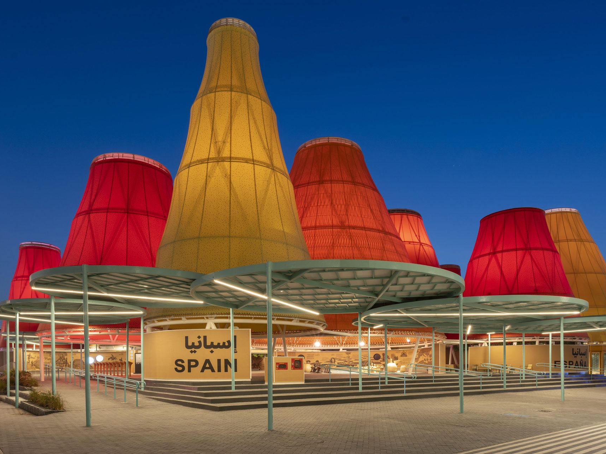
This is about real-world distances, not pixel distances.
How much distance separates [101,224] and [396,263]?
997 inches

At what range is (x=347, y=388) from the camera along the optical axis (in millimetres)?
20852

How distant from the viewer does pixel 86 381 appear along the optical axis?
42.2ft

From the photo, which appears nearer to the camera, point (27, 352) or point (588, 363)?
point (588, 363)

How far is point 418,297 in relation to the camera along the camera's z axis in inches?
712

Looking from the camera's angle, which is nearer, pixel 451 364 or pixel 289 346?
pixel 289 346

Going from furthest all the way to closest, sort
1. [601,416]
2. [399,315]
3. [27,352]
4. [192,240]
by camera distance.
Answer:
[27,352] → [192,240] → [399,315] → [601,416]

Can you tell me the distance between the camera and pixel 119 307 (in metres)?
20.4

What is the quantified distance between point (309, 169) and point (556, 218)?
73.4 ft

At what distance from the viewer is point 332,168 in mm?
37724

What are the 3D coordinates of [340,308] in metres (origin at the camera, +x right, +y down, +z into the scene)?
(1.48, 3.24, 21.22)

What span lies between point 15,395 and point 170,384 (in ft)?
20.5

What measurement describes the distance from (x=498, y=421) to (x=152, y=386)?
13.2 m

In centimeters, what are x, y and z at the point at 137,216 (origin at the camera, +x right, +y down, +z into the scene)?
(-1055, -70, 3447)

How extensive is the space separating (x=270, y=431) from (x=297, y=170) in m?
29.4

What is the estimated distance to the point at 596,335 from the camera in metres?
44.2

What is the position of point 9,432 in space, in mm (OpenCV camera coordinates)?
(-6745, 4714, 12428)

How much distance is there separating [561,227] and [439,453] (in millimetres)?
40273

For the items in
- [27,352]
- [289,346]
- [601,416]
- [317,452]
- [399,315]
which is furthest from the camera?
[27,352]

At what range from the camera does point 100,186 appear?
113ft

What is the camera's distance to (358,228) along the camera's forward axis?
36.3 metres

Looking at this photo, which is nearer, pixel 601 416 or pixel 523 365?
pixel 601 416

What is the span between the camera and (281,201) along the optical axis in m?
27.5
